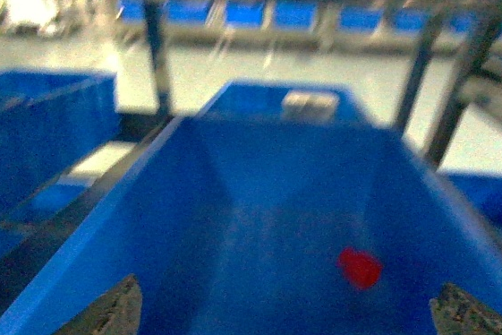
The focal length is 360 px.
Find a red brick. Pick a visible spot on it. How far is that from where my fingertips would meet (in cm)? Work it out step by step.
Where the fingertips would meet: at (286, 288), depth ≈ 10.1 cm
Red brick: at (360, 268), depth ≈ 49.2 cm
Forward = object depth − fingertip depth = 49.2 − 10.1 = 39.1 cm
Right of the fingertips ≈ 13.6 cm
Down from the fingertips ≈ 6.1 cm
Straight-line distance = √(forward² + right² + down²) = √(39.1² + 13.6² + 6.1²) = 41.8 cm
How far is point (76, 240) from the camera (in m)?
0.290
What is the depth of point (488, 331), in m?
0.078
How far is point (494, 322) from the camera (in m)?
0.081
